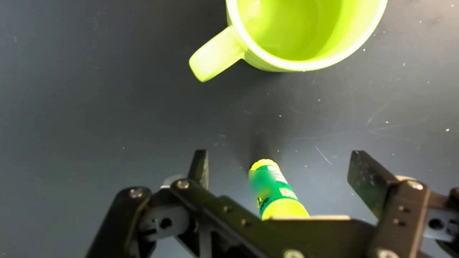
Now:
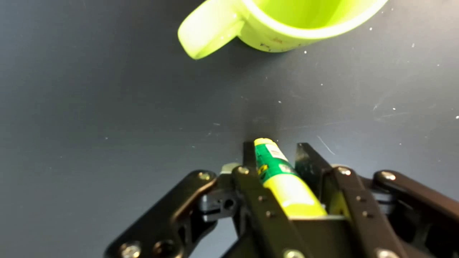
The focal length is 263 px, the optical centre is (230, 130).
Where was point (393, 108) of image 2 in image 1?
[386, 121]
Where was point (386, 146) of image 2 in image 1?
[380, 156]
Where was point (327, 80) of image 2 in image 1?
[324, 96]
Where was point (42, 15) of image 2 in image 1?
[70, 40]
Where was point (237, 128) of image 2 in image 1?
[242, 139]
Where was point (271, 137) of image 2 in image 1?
[273, 148]
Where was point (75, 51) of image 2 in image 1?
[98, 71]
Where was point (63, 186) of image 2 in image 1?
[85, 191]
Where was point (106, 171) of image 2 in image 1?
[124, 178]
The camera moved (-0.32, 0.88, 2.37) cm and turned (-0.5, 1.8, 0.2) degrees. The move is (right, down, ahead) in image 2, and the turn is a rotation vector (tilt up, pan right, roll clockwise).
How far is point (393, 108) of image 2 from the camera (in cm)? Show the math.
In image 1: (386, 121)
Lens distortion: small
Corrected for the turn = (386, 121) rotated by (0.5, -1.8, -0.2) degrees = (375, 118)
Shift in x = 375 − 393 = -18 px
Pixels from centre = 375 − 230 = 145 px
Depth = (focal length × move right − pixels from centre × move ahead) ÷ shift = (263 × (-0.32) − 145 × 2.37) ÷ (-18) = (-84.16 − 343.65) ÷ (-18) = -427.81 ÷ (-18) = 23.8 cm
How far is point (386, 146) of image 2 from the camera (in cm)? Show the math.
In image 1: (380, 156)
Lens distortion: small
Corrected for the turn = (380, 156) rotated by (0.5, -1.8, -0.2) degrees = (369, 153)
Shift in x = 369 − 386 = -17 px
Pixels from centre = 369 − 230 = 139 px
Depth = (focal length × move right − pixels from centre × move ahead) ÷ shift = (263 × (-0.32) − 139 × 2.37) ÷ (-17) = (-84.16 − 329.43) ÷ (-17) = -413.59 ÷ (-17) = 24.3 cm
